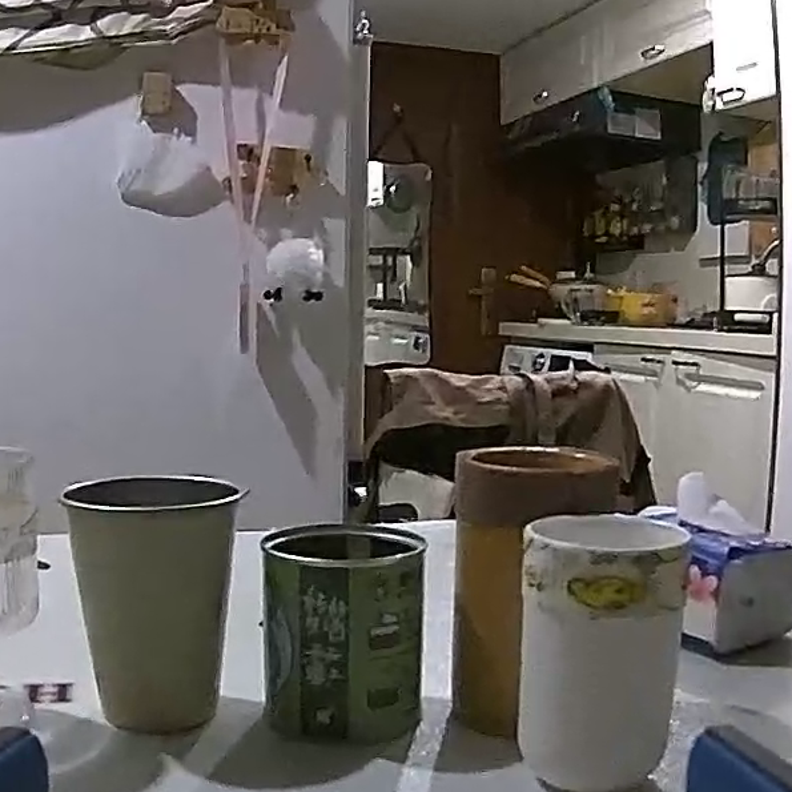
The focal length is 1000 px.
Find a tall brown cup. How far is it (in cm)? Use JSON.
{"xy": [505, 487], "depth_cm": 39.9}
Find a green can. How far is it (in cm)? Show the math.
Pixel: (342, 590)
Endpoints: (265, 632), (421, 636)
Apparent size = sqrt((421 - 265)**2 + (636 - 632)**2) = 156 px
Physical size ~ 6.6 cm
Distance from the camera = focal length * physical size / apparent size = 1000 * 6.6 / 156 = 42.3 cm
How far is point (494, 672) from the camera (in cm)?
41.6
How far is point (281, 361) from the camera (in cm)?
139.1
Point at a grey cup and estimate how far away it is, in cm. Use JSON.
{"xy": [157, 535], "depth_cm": 39.4}
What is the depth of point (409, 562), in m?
0.410
